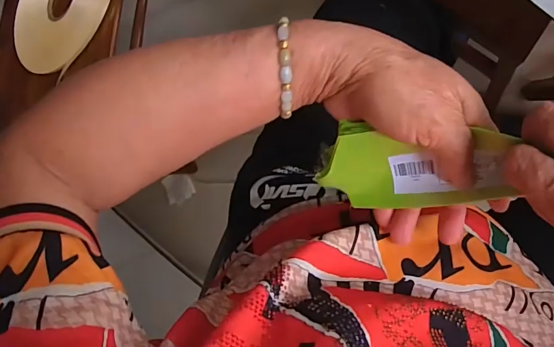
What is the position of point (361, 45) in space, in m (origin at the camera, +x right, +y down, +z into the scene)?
(0.041, -0.067, 0.209)

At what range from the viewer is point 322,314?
20.4 centimetres

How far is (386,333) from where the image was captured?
198 millimetres

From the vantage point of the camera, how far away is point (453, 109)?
203mm

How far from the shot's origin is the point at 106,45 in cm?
69.8

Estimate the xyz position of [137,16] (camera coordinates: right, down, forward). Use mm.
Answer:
(-326, -333, 840)

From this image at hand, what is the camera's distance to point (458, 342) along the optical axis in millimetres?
211

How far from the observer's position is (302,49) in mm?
211

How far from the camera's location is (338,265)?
0.255m

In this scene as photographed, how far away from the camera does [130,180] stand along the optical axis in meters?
0.231

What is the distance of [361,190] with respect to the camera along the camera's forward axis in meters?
0.277

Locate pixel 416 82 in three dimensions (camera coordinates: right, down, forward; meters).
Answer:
(0.068, -0.047, 0.201)
